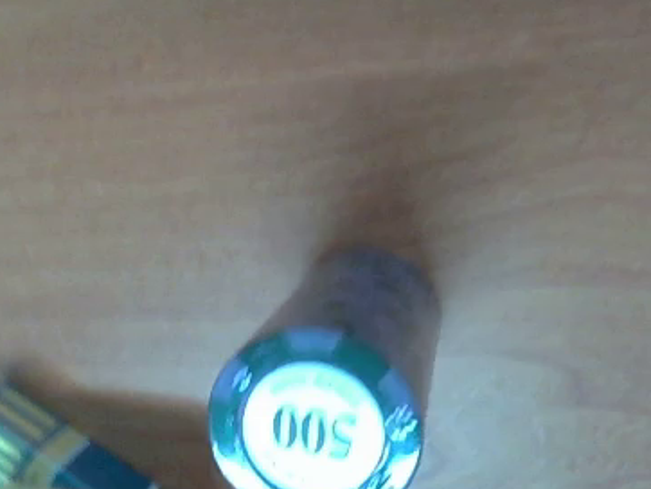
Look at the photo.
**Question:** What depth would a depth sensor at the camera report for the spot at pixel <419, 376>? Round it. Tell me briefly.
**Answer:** It's 0.13 meters away.

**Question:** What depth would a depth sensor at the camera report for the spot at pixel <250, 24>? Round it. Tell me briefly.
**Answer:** It's 0.18 meters away.

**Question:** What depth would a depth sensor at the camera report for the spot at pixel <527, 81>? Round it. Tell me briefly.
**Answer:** It's 0.17 meters away.

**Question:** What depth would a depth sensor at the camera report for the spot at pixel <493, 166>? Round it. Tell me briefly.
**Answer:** It's 0.18 meters away.

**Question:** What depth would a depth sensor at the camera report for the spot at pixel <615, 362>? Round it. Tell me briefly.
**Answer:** It's 0.18 meters away.

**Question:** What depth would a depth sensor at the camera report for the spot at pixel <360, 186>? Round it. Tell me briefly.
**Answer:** It's 0.19 meters away.

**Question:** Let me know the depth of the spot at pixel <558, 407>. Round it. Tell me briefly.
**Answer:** Roughly 0.19 meters.

